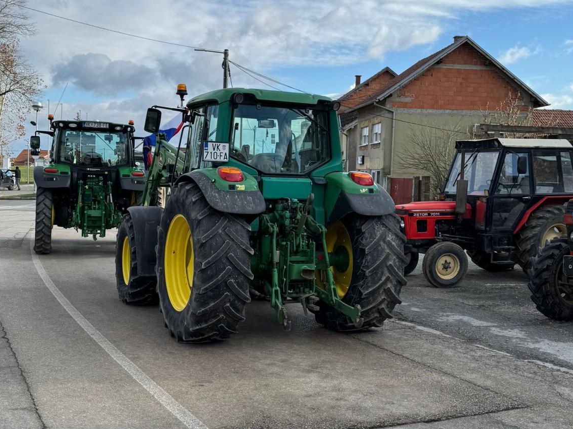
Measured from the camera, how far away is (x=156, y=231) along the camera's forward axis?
8354 mm

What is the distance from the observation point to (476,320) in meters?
8.40

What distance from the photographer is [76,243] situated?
641 inches

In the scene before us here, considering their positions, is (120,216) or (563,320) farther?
(120,216)

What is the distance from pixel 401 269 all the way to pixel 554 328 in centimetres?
221

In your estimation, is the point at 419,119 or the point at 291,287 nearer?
the point at 291,287

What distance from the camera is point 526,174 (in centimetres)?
1192

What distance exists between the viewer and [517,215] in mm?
11752

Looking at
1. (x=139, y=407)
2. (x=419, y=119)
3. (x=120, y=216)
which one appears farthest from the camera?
(x=419, y=119)

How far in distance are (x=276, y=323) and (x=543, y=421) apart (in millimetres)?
3614

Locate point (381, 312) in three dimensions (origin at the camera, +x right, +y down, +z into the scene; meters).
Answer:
(0.94, 0.97, 7.01)

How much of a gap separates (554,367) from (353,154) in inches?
1461

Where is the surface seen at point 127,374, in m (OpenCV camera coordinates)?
(-1.24, 1.26, 5.55)

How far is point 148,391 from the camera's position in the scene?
5.10 m

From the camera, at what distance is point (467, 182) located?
11566 millimetres

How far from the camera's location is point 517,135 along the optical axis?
82.2 feet

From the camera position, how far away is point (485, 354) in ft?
21.5

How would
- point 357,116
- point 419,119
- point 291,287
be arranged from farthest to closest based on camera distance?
point 357,116 → point 419,119 → point 291,287

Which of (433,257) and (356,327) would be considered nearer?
(356,327)

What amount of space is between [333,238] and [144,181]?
794cm

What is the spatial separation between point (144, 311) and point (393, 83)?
31.5 meters

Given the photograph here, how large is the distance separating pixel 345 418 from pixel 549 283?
4.60m

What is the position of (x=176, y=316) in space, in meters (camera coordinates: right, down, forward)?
(-1.05, 0.98, 6.76)
